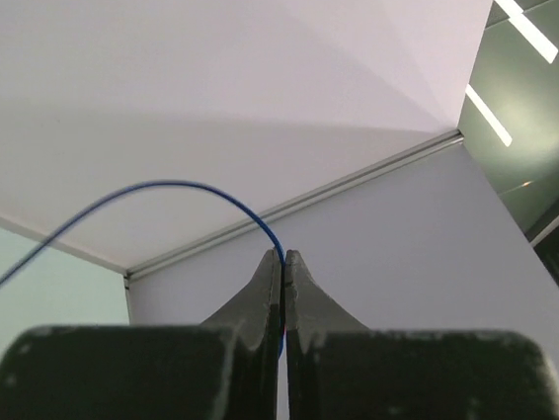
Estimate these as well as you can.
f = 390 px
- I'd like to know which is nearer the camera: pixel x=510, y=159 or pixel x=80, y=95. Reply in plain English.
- Pixel x=80, y=95 is nearer.
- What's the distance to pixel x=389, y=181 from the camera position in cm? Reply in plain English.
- It's roughly 99.8 cm from the lens.
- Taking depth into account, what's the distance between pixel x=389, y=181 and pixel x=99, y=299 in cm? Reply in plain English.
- That's roughly 75.2 cm.
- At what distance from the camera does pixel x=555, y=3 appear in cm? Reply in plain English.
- The depth is 156.6 cm.
